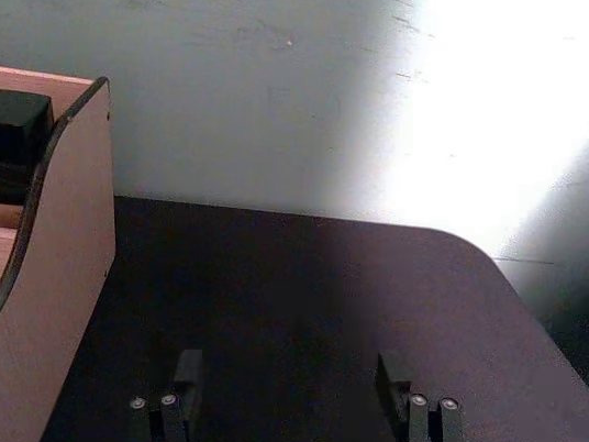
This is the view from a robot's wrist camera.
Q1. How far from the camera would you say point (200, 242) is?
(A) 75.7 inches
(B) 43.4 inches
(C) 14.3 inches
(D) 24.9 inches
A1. C

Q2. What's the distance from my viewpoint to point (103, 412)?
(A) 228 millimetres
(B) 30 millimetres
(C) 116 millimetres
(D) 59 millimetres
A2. A

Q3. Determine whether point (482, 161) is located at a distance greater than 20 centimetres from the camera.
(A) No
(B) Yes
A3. B

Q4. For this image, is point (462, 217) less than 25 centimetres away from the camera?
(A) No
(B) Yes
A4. A

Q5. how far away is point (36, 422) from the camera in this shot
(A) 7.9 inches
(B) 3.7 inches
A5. A

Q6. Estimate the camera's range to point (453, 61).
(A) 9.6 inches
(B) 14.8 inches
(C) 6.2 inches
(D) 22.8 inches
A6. B

